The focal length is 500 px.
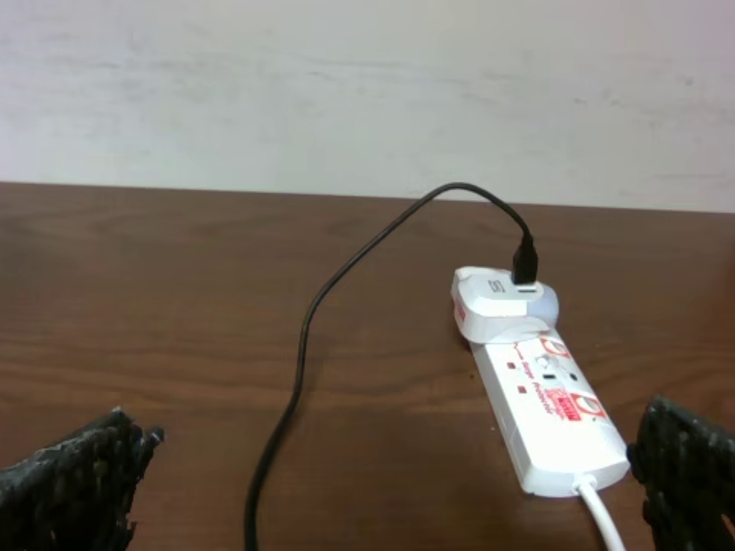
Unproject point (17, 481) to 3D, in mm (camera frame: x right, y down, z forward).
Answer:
(-48, 28, 68)

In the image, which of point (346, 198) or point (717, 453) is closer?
point (717, 453)

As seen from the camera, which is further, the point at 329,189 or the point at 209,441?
the point at 329,189

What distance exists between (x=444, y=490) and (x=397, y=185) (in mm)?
417

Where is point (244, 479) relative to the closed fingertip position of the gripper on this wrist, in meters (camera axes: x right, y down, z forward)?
(-0.070, 0.080, 0.184)

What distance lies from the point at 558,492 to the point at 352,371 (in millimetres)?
153

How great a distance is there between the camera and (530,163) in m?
0.616

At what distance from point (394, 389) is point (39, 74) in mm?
516

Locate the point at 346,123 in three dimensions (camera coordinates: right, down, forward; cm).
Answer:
(-2.4, -17.9, 58.2)

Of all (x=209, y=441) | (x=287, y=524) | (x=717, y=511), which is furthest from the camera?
(x=209, y=441)

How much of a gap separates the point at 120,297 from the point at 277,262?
141 millimetres

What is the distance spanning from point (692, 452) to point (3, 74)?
26.97 inches

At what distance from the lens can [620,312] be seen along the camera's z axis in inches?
17.50

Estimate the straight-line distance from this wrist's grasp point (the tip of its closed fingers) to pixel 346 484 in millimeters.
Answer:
204

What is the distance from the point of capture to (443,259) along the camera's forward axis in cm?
50.6

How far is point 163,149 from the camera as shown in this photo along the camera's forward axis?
0.586m

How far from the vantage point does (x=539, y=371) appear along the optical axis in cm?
33.0

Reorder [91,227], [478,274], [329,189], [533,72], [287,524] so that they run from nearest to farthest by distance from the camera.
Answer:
[287,524], [478,274], [91,227], [533,72], [329,189]

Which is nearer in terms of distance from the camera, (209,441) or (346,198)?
(209,441)

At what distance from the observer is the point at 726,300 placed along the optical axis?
1.555ft

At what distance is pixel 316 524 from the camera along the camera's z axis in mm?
260

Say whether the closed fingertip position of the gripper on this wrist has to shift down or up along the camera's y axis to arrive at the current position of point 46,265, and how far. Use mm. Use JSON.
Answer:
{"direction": "up", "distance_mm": 44}

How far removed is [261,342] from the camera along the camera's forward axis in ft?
1.248

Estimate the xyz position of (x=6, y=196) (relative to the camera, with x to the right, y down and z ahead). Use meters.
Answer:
(-0.410, -0.090, 0.565)

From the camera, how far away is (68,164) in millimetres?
591

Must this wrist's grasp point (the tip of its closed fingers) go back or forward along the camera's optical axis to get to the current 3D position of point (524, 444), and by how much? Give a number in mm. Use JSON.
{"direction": "forward", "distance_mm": 187}

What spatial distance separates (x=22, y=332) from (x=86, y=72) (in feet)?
1.038
